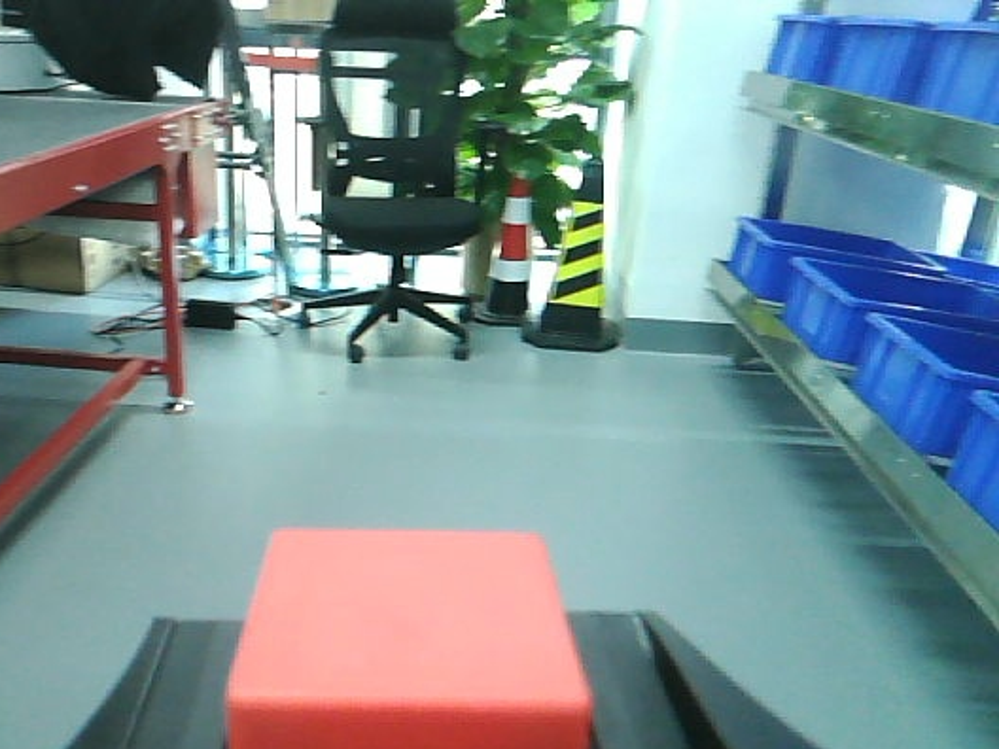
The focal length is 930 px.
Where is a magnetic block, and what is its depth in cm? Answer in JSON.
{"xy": [407, 698], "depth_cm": 8.3}
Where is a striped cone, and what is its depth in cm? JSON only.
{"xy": [572, 322], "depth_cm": 329.2}
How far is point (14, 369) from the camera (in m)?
2.886
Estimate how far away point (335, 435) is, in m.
2.524
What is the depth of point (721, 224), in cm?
301.3
